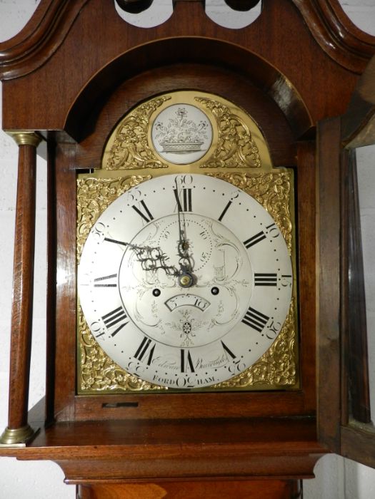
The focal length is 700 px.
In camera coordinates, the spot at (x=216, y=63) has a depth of 986 mm.
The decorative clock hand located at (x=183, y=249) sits 975 mm from the camera.
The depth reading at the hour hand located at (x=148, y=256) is 975 mm.
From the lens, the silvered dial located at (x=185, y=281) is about 963 mm away.
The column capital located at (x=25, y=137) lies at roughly 929 mm from the camera.
